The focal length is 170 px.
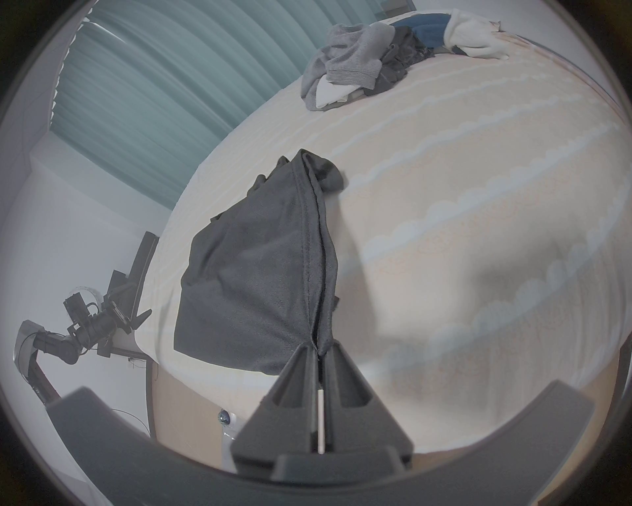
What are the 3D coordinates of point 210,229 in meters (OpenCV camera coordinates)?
(-0.167, -0.038, 0.241)

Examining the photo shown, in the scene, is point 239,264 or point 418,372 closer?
point 418,372

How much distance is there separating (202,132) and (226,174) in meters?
1.436

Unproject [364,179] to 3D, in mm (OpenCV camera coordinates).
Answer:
(46, -71, 153)

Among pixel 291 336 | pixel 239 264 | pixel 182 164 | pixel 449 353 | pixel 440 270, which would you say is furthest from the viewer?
pixel 182 164

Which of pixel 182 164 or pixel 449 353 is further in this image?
pixel 182 164

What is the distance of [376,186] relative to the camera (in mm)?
142

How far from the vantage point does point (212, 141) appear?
4.322 feet

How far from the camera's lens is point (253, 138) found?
0.466 metres

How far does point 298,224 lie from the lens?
145 millimetres

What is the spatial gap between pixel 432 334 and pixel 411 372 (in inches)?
0.97

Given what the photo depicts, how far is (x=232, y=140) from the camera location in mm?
745

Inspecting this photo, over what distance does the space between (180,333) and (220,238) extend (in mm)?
170

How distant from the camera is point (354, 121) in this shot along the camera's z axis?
0.206 meters

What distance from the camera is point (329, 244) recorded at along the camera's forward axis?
0.127m

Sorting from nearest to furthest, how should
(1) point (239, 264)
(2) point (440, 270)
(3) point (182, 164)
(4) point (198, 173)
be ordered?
(2) point (440, 270) < (1) point (239, 264) < (4) point (198, 173) < (3) point (182, 164)

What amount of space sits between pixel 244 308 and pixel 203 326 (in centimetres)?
9.0

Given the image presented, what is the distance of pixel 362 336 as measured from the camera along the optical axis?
0.101 meters

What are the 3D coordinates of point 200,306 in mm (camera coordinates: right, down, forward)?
(-153, 70, 194)

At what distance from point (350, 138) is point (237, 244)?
0.631 ft

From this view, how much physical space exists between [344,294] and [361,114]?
252 mm

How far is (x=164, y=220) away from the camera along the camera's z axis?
187.4cm
